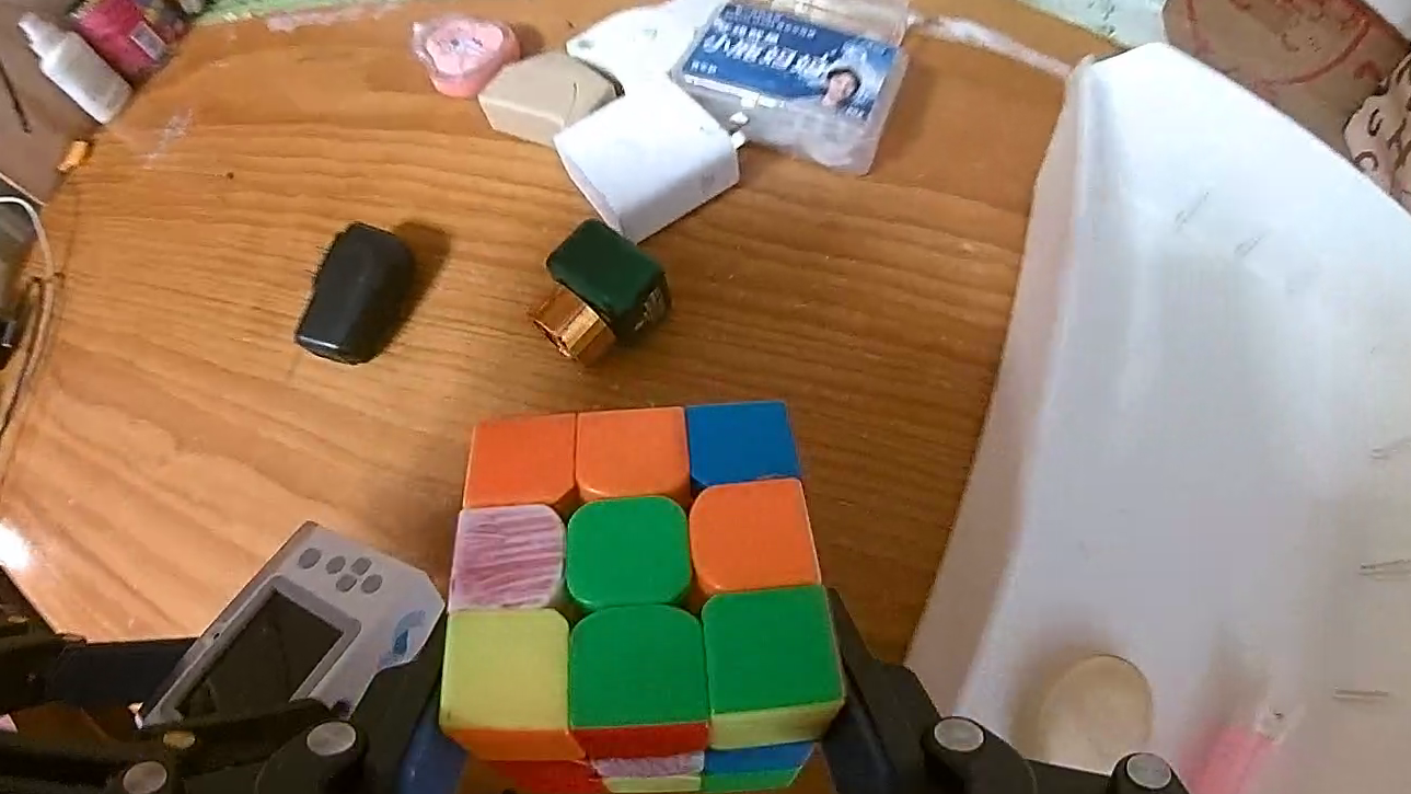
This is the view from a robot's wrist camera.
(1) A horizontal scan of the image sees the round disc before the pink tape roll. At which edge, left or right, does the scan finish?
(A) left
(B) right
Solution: A
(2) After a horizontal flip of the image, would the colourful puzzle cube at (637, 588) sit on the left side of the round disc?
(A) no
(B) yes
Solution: A
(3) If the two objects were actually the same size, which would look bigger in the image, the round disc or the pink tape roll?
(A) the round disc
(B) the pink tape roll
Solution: A
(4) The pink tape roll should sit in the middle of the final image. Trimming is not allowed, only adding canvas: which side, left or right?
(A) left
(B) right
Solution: A
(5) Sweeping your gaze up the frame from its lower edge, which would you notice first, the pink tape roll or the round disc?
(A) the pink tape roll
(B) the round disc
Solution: B
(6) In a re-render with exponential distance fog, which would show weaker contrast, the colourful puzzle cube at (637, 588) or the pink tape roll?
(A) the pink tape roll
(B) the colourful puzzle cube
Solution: A
